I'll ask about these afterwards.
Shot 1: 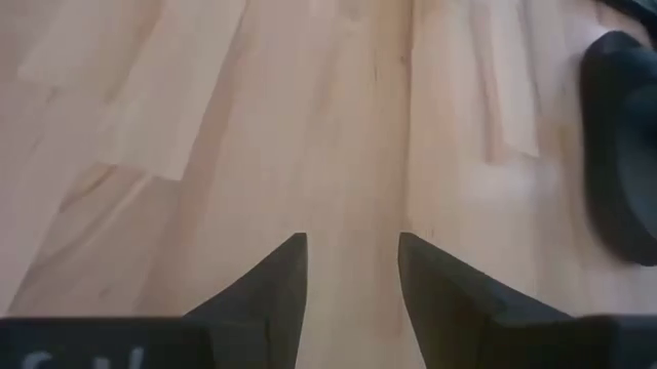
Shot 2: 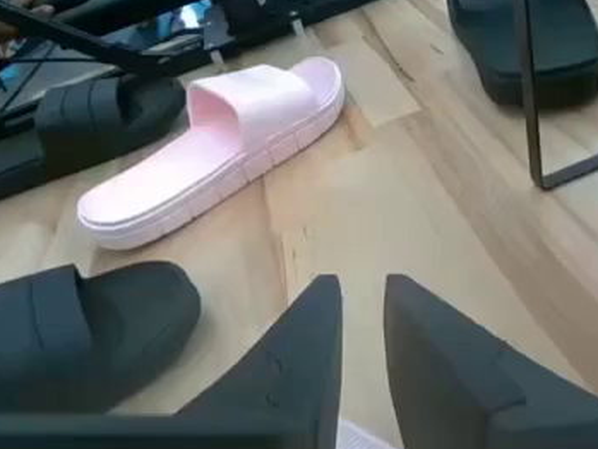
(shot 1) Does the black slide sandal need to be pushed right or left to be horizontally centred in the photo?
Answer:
Left
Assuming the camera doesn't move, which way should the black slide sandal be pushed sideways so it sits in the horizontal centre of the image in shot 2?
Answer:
Right
